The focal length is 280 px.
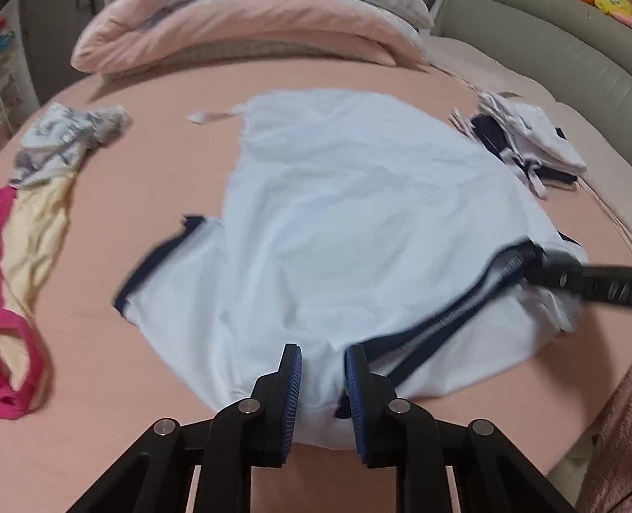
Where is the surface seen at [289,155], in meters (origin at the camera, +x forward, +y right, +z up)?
(0.251, -0.025, 0.096)

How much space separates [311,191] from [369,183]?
0.05 metres

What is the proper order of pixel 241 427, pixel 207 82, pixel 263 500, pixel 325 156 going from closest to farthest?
1. pixel 241 427
2. pixel 263 500
3. pixel 325 156
4. pixel 207 82

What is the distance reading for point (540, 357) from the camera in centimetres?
16.3

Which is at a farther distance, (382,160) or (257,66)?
(257,66)

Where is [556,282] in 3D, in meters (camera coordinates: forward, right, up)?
(0.154, 0.185, -0.015)

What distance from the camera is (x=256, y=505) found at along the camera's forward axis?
0.10 metres

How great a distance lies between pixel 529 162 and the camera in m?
0.29

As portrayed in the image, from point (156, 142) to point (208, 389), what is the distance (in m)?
0.32

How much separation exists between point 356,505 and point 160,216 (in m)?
0.27

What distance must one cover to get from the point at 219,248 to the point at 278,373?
12.5 centimetres

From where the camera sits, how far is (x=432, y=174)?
0.25 meters

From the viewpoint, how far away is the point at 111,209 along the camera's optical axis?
0.753 ft

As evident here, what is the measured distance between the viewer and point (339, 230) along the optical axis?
0.20 meters

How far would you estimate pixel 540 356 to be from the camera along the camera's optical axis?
0.536 ft

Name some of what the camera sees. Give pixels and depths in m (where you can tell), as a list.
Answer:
- soft pale-blue shirt [349,224]: 0.200 m
- rolled blanket [245,33]

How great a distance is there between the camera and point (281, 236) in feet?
0.62
